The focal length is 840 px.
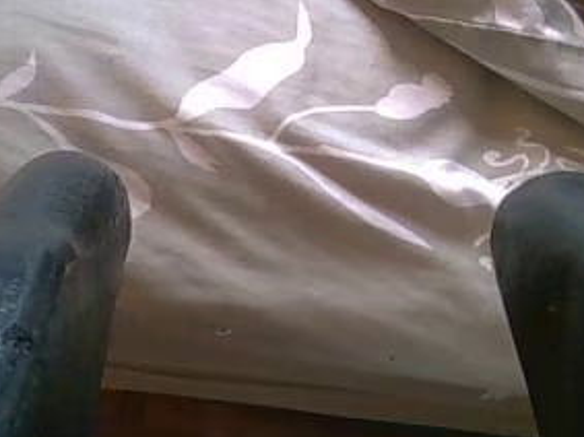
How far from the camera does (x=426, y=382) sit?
329mm

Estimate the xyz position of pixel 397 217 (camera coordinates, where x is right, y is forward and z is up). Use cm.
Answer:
(3.6, 29.7, 0.1)

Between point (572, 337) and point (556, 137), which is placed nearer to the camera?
point (572, 337)

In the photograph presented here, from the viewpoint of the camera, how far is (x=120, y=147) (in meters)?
0.291

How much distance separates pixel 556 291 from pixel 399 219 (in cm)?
21.0

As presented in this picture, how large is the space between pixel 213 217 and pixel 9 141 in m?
0.077

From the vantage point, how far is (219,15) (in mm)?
301

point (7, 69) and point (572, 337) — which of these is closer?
point (572, 337)

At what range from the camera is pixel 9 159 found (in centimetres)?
28.8

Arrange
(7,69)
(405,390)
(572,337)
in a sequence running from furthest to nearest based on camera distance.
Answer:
(405,390), (7,69), (572,337)

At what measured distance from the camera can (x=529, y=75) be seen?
29.7 centimetres

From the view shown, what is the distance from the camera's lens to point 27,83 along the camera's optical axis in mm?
290

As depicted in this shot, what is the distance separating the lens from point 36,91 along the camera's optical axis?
0.952 feet

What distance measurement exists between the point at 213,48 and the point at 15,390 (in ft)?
0.818

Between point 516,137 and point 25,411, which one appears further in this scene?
point 516,137

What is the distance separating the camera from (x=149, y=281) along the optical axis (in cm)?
30.0

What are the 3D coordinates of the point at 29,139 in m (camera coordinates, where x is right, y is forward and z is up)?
(-0.093, 0.289, 0.028)

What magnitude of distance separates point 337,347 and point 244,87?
0.335ft

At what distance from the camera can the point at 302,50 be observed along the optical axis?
0.300 meters

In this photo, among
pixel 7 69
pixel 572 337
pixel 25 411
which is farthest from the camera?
pixel 7 69

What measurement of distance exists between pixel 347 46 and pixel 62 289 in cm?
24.6

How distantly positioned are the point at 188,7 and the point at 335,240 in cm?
10.0

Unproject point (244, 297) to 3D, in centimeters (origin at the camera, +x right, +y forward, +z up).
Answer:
(-1.8, 30.3, -2.8)
